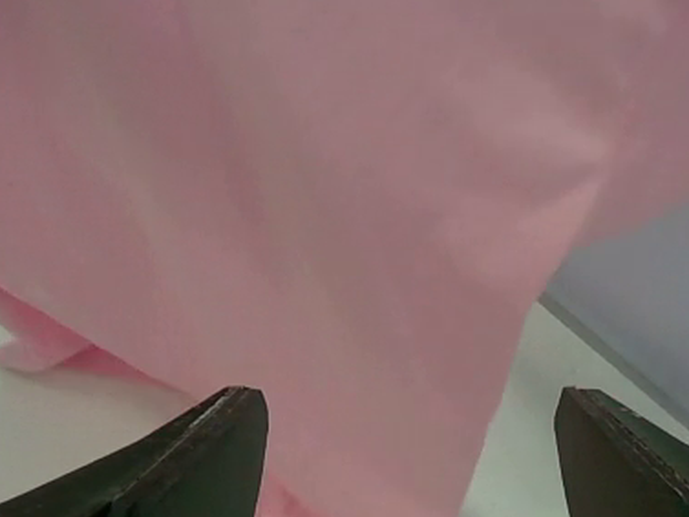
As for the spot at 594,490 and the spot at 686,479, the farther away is the spot at 594,490.
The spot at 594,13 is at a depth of 11.1 inches.
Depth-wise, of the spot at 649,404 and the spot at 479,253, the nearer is the spot at 479,253.
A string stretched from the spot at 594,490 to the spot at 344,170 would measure 9.5 inches.
